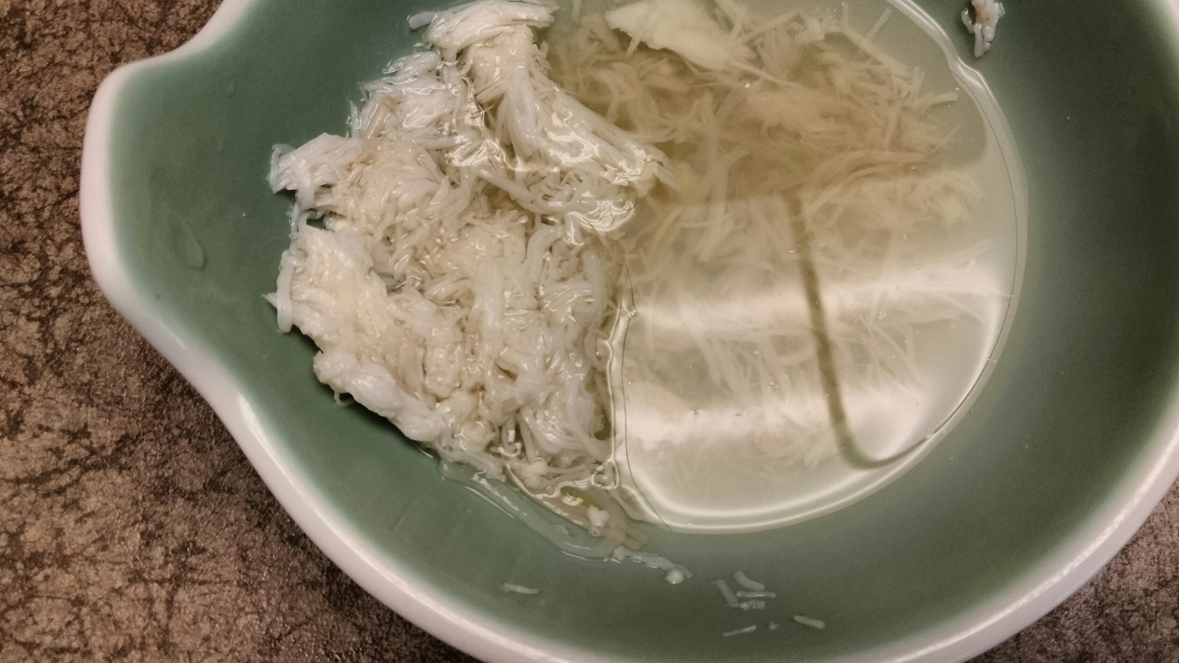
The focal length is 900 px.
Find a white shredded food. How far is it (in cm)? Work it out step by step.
Position in the image: (471, 257)
Opposite edges: (432, 15), (502, 476)
Apparent size = √((502 − 432)² + (476 − 15)²) = 466 px
Real size ≈ 5.0 cm
Depth = focal length × real size ÷ apparent size = 900 × 5.0 ÷ 466 = 9.7 cm
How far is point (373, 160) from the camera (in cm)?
9.6
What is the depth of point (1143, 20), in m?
0.091
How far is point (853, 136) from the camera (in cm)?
11.1
